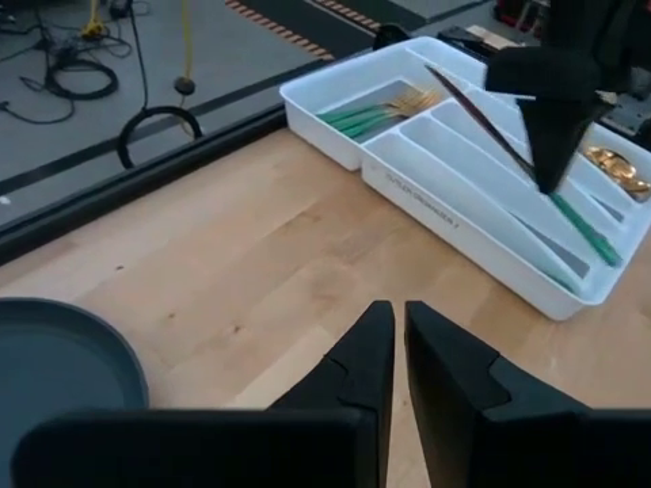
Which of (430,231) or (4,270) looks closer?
(4,270)

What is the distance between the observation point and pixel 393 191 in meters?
0.445

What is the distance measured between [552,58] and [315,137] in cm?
28.6

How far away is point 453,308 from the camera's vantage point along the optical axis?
15.06 inches

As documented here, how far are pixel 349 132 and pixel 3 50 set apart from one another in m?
2.304

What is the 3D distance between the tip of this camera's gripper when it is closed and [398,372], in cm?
24.3

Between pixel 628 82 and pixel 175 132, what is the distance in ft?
5.724

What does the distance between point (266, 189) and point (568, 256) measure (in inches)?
12.55

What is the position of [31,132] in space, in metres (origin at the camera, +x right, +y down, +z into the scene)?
(-1.125, -0.430, 1.768)

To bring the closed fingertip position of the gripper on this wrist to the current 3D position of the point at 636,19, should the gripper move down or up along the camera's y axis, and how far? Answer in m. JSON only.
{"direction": "up", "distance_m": 0.167}

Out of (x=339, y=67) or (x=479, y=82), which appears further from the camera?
(x=479, y=82)

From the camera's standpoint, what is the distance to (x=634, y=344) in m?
0.378

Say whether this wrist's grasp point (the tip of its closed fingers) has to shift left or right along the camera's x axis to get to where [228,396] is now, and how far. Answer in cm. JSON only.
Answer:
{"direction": "left", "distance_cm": 8.6}

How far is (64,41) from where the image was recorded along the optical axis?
7.263ft

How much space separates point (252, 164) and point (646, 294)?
430 mm

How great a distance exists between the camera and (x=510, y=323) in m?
0.378

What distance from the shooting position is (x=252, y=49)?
242.0 cm

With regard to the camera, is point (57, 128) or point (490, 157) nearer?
point (490, 157)

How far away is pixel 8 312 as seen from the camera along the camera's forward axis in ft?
1.019

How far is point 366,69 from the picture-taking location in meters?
0.576

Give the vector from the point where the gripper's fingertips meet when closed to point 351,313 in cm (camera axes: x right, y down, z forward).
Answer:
(0.4, 3.8, 25.8)

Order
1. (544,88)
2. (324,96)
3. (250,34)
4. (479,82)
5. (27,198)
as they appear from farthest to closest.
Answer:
1. (250,34)
2. (27,198)
3. (479,82)
4. (324,96)
5. (544,88)

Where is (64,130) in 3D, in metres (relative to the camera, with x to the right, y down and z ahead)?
(-1.020, -0.444, 1.796)

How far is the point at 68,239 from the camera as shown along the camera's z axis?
0.383 m

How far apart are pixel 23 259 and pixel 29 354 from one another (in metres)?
0.097

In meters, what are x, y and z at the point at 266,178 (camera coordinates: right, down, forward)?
(-0.060, -0.068, 0.464)

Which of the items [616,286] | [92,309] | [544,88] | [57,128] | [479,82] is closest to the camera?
[544,88]
